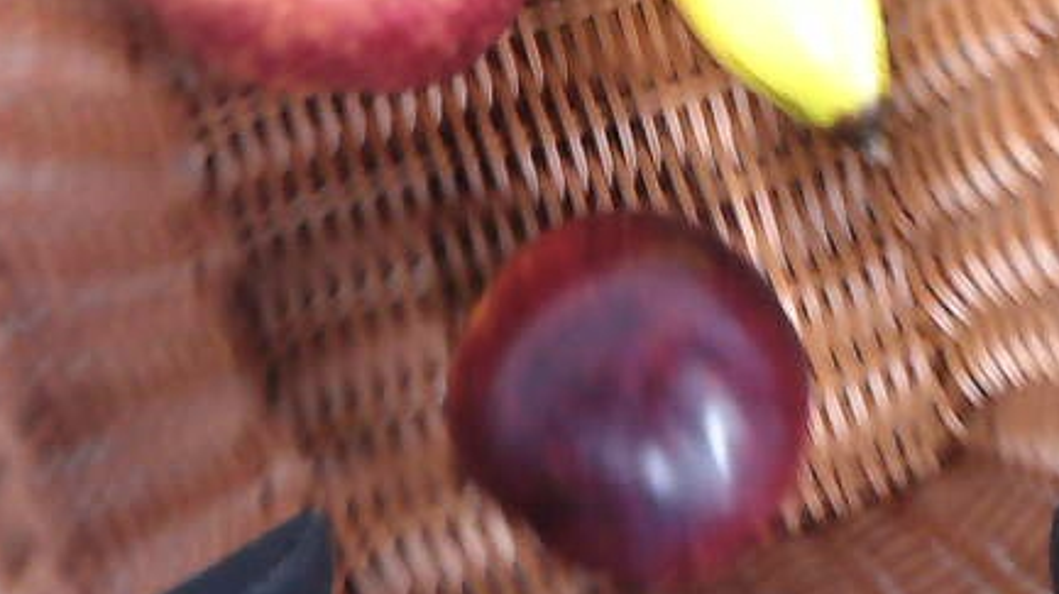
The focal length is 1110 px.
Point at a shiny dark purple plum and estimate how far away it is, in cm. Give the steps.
Position in the image: (624, 404)
Edges: (481, 301), (789, 486)
Apparent span = √((789 - 481)² + (486 - 301)²) = 359 px
Real span ≈ 5.7 cm
Depth = focal length · real span / apparent span = 1110 · 5.7 / 359 = 17.6 cm
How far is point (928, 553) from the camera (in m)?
0.210
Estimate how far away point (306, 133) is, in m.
0.219
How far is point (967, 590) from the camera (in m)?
0.198
